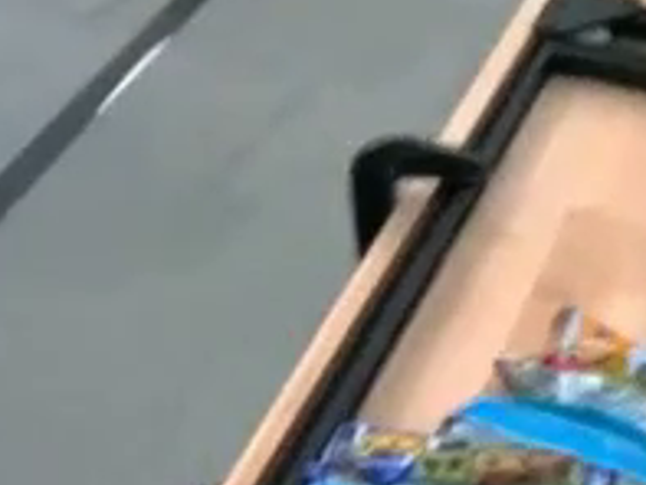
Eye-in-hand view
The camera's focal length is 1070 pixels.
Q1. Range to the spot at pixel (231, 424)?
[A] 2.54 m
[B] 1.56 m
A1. B

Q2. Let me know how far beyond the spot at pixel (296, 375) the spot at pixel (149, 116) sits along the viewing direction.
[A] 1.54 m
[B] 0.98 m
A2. A

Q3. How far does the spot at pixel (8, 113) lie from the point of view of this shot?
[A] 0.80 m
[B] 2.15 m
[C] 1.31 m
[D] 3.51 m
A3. B

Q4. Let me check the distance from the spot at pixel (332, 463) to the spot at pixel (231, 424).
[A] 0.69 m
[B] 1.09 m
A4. B

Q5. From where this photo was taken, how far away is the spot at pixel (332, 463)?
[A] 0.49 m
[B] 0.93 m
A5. A

